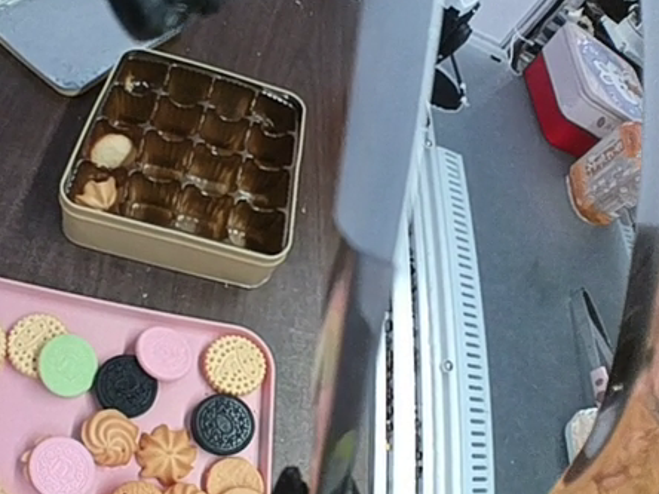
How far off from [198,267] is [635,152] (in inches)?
21.84

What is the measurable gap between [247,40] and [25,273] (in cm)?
37.2

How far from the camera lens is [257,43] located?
1.845 ft

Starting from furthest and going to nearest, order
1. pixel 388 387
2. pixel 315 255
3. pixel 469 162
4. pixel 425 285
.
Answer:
1. pixel 469 162
2. pixel 425 285
3. pixel 315 255
4. pixel 388 387

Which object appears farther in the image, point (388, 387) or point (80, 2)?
point (80, 2)

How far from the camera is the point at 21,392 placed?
295mm

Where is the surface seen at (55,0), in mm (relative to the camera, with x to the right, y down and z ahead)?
(-312, -281, 466)

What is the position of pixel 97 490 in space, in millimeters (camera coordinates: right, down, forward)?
(-158, 169, 291)

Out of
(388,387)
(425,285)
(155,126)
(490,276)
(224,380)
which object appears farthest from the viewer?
(490,276)

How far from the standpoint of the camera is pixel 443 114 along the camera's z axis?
2.094ft

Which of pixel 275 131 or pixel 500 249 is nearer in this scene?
pixel 275 131

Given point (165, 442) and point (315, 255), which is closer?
point (165, 442)

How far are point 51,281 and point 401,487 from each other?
0.328 metres

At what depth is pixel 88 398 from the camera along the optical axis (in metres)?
0.316

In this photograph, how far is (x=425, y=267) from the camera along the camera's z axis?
0.503 metres

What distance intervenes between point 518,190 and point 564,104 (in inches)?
7.17

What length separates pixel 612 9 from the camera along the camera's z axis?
1.144 m

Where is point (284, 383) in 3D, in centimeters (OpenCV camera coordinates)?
(-3.6, 10.9, 38.9)

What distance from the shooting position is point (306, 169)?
1.644 feet

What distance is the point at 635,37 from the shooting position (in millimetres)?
1115

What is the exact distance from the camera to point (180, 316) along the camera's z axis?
0.365 meters

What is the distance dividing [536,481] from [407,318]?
218 millimetres

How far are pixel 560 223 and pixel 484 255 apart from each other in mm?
176
